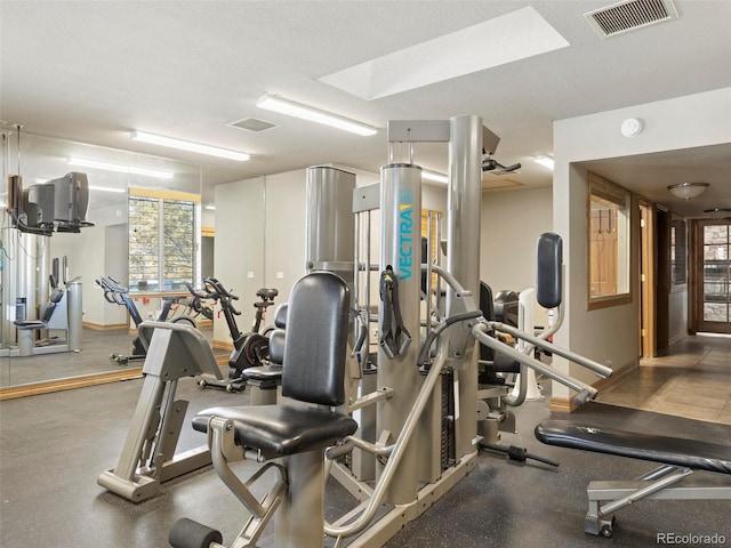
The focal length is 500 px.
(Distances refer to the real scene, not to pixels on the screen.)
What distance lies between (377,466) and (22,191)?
4599 millimetres

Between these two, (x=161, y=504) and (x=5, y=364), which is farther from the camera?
(x=5, y=364)

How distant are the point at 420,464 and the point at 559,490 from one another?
0.85 metres

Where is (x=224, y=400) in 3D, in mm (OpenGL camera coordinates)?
(-1331, -1191, -4684)

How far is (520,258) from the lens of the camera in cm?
852

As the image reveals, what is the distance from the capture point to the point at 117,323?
20.0 feet

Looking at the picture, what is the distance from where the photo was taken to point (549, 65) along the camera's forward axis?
3428 millimetres

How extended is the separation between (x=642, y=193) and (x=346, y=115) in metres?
4.24

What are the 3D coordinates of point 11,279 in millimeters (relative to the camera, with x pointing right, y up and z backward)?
(-3603, -52, -5059)

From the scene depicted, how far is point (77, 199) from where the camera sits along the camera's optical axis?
4.97m

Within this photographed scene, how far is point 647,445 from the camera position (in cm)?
227

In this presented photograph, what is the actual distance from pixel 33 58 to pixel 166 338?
2.21 m

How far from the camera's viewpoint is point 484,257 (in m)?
8.94

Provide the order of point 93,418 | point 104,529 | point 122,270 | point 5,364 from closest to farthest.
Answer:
point 104,529
point 93,418
point 5,364
point 122,270

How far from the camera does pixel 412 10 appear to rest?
2736 millimetres

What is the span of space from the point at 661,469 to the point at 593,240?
327 cm

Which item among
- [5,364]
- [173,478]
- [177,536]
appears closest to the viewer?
[177,536]

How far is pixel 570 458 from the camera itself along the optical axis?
3.33 meters

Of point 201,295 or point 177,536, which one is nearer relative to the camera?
point 177,536

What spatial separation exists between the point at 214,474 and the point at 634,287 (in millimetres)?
5577

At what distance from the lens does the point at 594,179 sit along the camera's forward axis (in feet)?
16.6

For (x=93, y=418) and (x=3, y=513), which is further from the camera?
(x=93, y=418)

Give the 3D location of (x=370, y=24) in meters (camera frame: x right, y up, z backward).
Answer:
(0.03, 1.45, -2.88)
